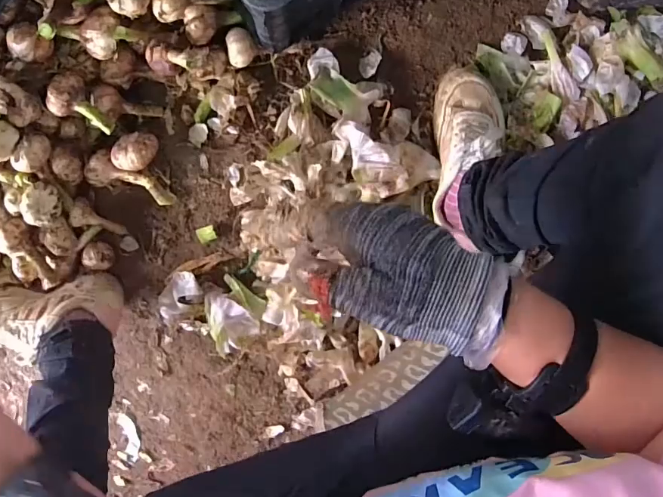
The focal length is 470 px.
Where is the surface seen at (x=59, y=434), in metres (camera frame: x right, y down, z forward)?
(-0.286, 0.212, 0.419)

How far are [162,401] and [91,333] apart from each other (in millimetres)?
224

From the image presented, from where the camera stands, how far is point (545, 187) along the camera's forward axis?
386 millimetres

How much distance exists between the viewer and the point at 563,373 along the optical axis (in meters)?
0.236

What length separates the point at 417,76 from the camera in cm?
57.7

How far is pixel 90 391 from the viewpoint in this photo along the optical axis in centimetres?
47.2

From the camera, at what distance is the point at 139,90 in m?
0.549

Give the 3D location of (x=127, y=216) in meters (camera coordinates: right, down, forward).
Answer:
(-0.282, -0.043, 0.607)

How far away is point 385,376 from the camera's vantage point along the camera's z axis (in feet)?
1.575

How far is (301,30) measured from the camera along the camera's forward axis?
531 mm

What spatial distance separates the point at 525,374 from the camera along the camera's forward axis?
9.61 inches

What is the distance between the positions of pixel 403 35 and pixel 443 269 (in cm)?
43.3

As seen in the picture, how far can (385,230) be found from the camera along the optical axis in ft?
0.802

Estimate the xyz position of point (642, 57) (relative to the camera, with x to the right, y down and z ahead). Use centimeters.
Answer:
(43.4, -23.9, 49.0)

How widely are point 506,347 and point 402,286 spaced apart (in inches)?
2.63
